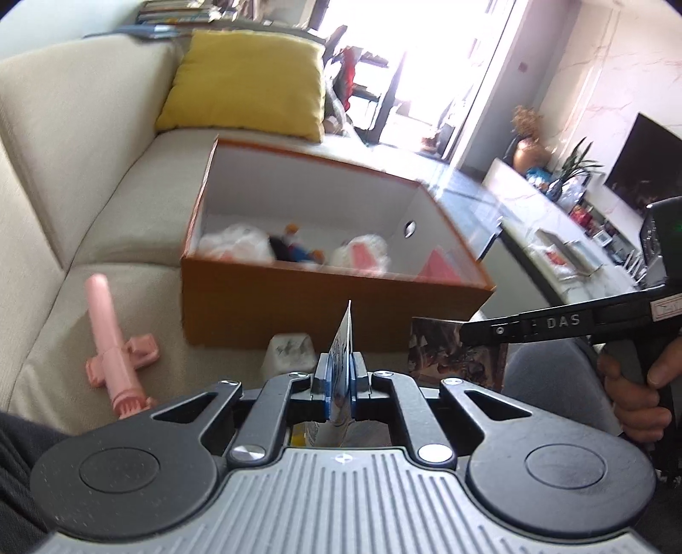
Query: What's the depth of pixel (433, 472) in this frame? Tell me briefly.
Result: Estimated at 5.3 cm.
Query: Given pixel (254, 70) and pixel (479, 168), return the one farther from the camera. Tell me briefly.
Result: pixel (479, 168)
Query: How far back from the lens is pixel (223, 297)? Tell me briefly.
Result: Its depth is about 22.1 cm.
